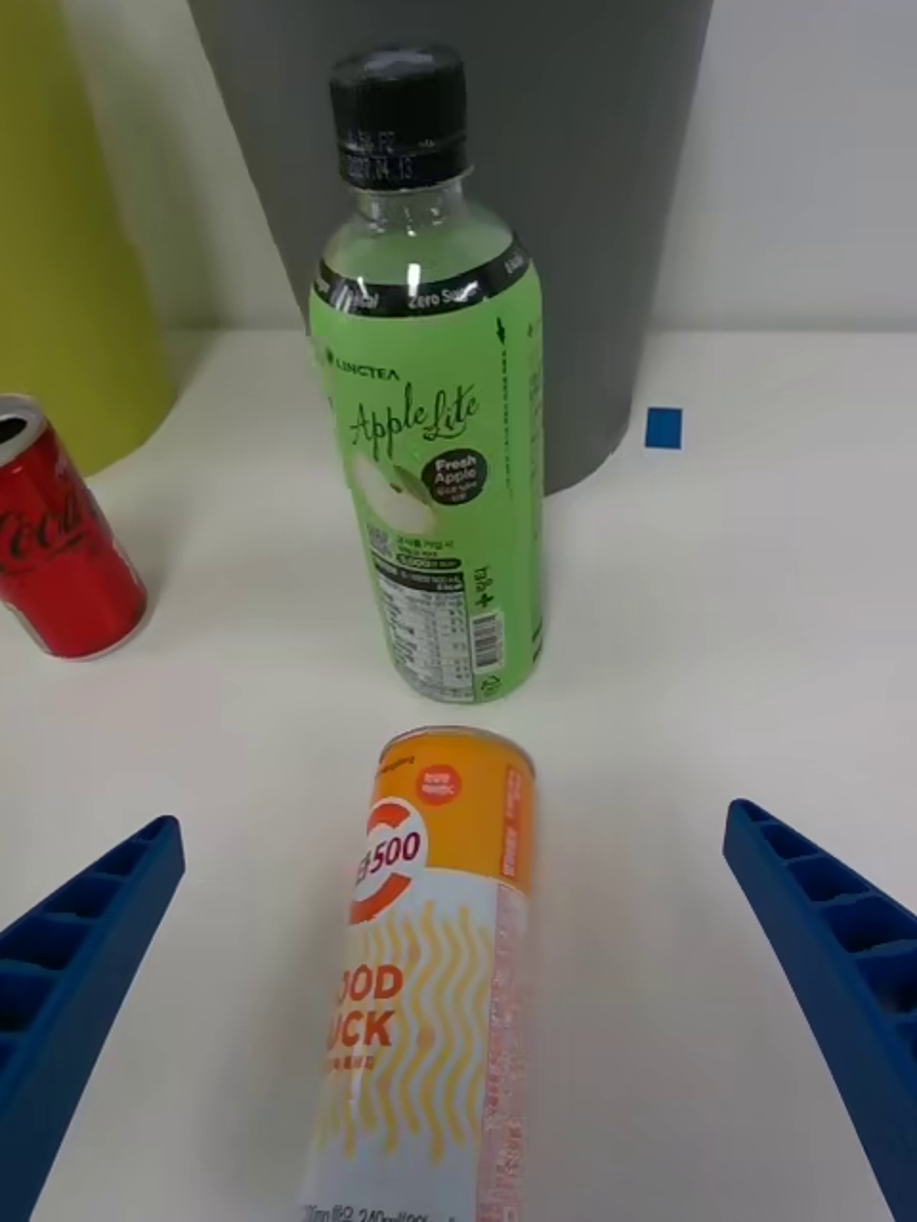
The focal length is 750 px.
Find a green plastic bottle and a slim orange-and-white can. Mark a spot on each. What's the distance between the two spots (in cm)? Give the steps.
Green plastic bottle: at (430, 380), depth ≈ 18.5 cm
Slim orange-and-white can: at (430, 974), depth ≈ 18.4 cm
Difference in the image plane ≈ 14.7 cm
Depth difference = 18.5 - 18.4 = 0.1 cm
Total distance = √(difference in the image plane² + depth difference²) = √(14.7² + 0.1²) = 14.7 cm
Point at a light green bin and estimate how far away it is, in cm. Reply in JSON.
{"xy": [67, 251], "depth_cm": 35.4}
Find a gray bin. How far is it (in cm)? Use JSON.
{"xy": [593, 209], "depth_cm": 26.8}
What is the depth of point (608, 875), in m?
0.248
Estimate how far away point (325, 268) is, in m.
0.186
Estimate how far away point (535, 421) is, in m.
0.216
